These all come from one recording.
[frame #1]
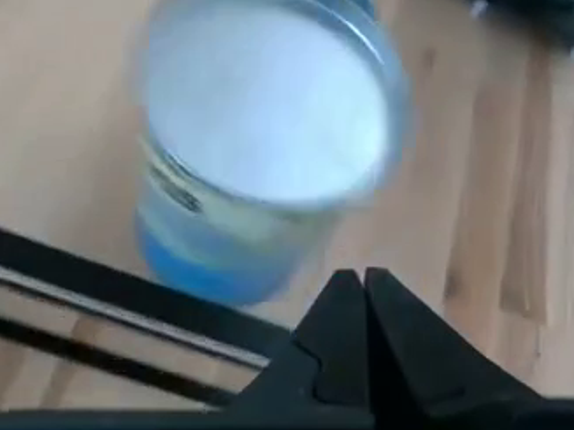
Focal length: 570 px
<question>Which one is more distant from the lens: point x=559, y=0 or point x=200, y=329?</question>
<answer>Point x=559, y=0</answer>
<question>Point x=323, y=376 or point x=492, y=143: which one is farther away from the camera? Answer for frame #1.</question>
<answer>Point x=492, y=143</answer>
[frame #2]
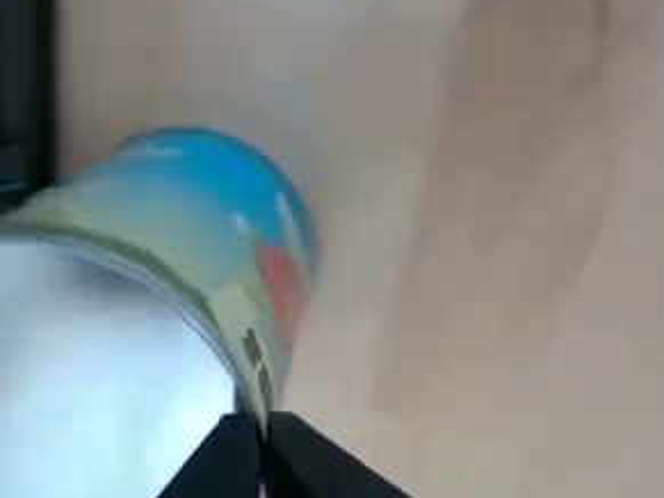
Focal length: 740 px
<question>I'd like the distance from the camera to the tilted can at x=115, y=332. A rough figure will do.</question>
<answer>5 inches</answer>
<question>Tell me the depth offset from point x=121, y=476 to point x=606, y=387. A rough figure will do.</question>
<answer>3 inches</answer>
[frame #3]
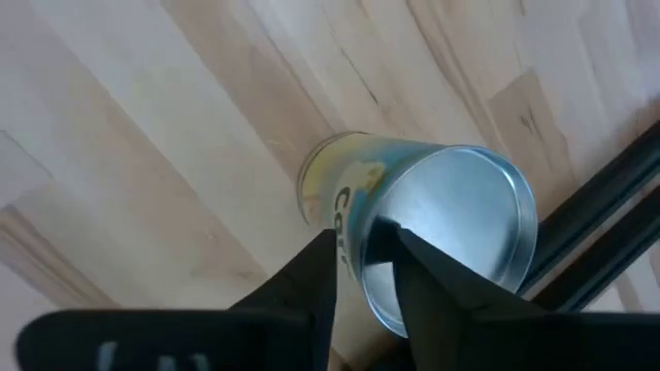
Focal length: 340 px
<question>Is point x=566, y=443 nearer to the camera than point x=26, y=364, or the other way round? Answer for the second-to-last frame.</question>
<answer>Point x=26, y=364</answer>
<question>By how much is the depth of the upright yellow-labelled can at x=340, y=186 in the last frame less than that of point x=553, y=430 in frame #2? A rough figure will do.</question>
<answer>4 inches</answer>
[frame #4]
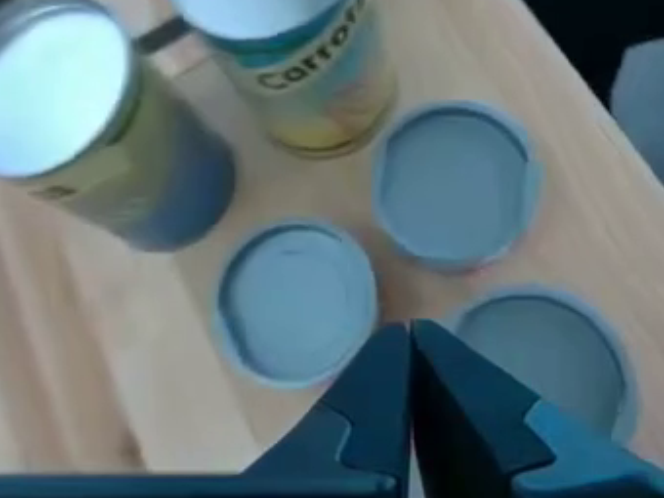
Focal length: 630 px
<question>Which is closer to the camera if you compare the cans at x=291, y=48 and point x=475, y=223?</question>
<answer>The cans at x=291, y=48</answer>
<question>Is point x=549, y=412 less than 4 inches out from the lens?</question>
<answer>Yep</answer>
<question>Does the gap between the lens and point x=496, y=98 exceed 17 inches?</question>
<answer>Nope</answer>
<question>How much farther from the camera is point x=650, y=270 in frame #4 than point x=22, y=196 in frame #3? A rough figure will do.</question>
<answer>3 inches</answer>
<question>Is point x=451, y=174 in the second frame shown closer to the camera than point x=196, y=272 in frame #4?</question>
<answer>Yep</answer>
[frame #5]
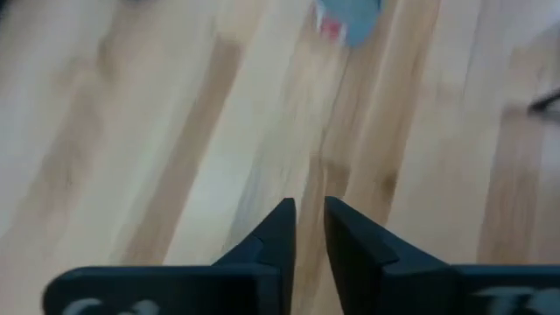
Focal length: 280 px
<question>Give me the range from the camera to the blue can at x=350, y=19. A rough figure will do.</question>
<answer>10 inches</answer>
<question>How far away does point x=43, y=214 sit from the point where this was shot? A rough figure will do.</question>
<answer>9 inches</answer>
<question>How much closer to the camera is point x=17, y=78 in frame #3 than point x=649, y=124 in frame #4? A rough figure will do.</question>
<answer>39 inches</answer>
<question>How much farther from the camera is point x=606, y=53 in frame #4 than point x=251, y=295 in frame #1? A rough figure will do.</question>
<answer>21 inches</answer>
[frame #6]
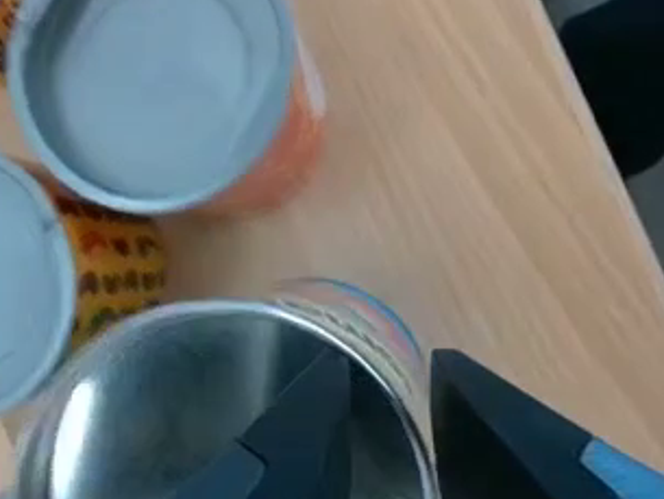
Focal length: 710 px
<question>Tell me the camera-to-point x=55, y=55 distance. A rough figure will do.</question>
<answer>6 inches</answer>
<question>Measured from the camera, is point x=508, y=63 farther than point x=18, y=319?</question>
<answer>Yep</answer>
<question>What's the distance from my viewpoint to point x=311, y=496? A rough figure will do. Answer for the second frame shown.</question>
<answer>3 inches</answer>
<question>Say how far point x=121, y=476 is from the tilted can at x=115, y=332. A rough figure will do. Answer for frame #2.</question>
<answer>1 inch</answer>
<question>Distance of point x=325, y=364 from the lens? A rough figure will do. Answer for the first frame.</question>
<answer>3 inches</answer>
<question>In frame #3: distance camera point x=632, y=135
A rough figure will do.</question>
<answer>10 inches</answer>
